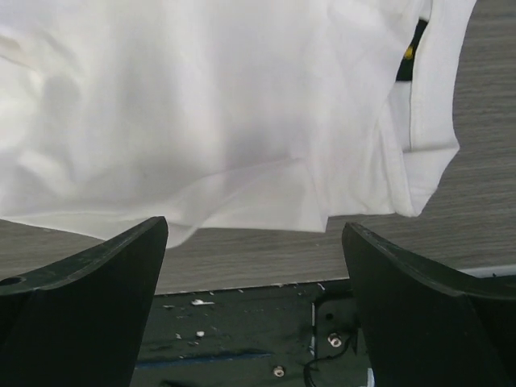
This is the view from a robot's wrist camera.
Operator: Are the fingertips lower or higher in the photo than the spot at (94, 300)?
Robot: Higher
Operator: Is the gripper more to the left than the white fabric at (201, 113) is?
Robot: No
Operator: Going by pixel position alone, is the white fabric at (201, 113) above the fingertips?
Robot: Yes
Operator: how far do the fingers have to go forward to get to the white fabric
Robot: About 8.9 cm
